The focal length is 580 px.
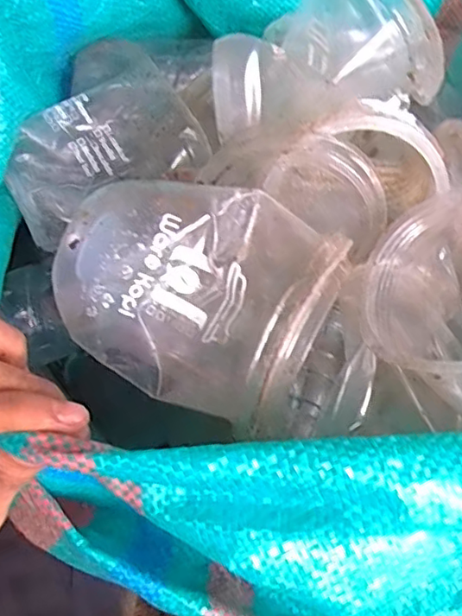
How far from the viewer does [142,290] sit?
233 mm

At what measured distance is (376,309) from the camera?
0.775 ft

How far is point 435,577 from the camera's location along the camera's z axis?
25.1 cm

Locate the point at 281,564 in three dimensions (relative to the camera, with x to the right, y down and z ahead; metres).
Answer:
(0.019, 0.093, 0.207)

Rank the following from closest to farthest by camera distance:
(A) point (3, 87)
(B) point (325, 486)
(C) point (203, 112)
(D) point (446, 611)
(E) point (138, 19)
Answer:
1. (B) point (325, 486)
2. (D) point (446, 611)
3. (A) point (3, 87)
4. (C) point (203, 112)
5. (E) point (138, 19)

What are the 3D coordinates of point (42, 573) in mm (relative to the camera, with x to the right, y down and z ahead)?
(-156, 220, 476)

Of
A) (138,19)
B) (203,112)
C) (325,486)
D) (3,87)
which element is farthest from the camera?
(138,19)

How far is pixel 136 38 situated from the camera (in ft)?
1.315

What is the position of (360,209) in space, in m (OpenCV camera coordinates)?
(0.057, -0.044, 0.258)

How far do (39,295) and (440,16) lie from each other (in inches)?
12.68

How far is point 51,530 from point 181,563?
7.1 centimetres

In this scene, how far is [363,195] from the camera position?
25.8 centimetres

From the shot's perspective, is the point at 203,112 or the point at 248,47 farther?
the point at 203,112

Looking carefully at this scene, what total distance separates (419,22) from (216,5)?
0.193 m

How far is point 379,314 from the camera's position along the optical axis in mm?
235

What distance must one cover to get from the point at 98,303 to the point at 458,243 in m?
0.161

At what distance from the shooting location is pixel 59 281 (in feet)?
0.779

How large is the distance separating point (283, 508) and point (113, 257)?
0.111 m

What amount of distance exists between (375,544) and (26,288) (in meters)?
0.224

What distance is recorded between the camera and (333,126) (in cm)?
24.6

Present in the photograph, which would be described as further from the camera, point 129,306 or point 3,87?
point 3,87

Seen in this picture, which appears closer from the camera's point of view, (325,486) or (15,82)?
(325,486)

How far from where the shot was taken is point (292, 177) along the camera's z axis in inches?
10.06
